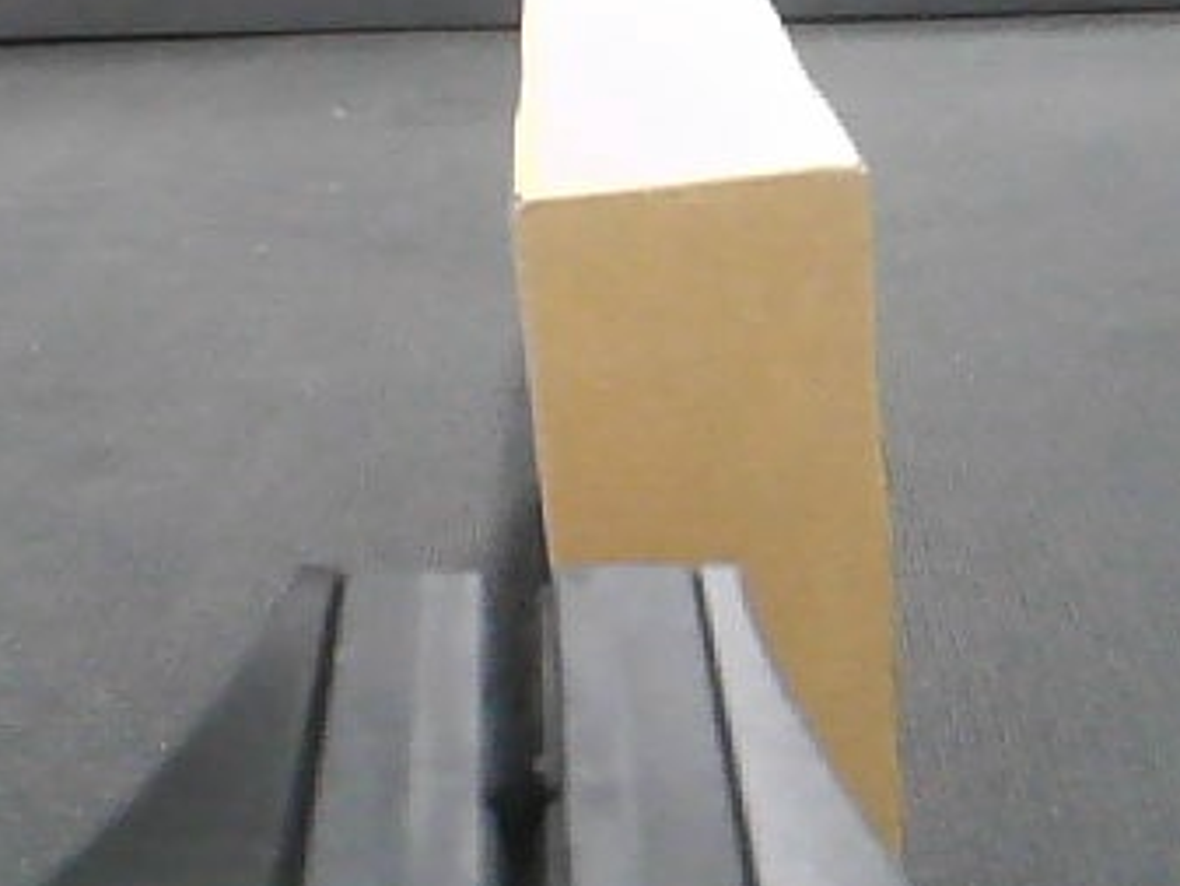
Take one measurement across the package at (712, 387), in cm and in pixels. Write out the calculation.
Physical size ≈ 4.9 cm
Opposite edges: (534, 398), (877, 377)
Size in the image = √((877 − 534)² + (398 − 377)²) = 344 px
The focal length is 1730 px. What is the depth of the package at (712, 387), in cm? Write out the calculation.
Distance from the camera = focal length × physical size ÷ size in the image = 1730 × 4.9 ÷ 344 = 24.6 cm
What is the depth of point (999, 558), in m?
0.445
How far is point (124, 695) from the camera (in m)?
0.409
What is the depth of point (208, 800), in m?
0.091
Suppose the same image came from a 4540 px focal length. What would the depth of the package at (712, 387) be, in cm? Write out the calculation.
Distance from the camera = focal length × physical size ÷ size in the image = 4540 × 4.9 ÷ 344 = 64.7 cm
